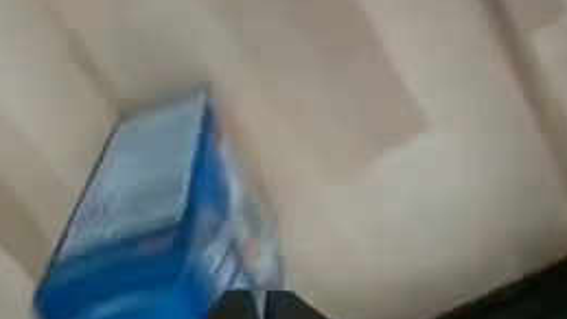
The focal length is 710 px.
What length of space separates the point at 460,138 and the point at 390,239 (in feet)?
0.167

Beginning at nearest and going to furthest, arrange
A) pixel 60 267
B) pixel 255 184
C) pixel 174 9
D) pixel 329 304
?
pixel 60 267
pixel 174 9
pixel 255 184
pixel 329 304

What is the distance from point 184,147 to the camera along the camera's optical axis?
0.221m

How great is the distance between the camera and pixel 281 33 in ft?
0.867

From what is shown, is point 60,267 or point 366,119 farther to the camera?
point 366,119

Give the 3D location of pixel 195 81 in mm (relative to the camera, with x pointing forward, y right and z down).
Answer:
(272, -34, -29)

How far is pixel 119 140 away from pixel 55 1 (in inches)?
2.34

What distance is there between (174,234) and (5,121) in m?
0.140

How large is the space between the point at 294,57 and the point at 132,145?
0.070 m

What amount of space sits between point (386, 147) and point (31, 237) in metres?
0.155

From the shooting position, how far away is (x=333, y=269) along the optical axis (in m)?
0.308

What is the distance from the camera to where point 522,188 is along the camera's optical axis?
29.2 centimetres

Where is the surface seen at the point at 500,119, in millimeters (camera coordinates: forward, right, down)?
(280, 80, -15)

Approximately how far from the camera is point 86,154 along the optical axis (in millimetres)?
284

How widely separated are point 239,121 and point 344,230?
65 mm

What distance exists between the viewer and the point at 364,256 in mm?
305

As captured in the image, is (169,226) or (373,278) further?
(373,278)

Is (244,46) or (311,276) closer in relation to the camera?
(244,46)

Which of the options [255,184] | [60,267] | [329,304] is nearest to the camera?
[60,267]

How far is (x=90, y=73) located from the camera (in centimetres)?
26.9

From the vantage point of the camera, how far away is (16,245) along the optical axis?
30.3cm

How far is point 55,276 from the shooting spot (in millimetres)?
170

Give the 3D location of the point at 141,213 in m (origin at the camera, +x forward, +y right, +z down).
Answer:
(0.188, -0.038, 0.014)
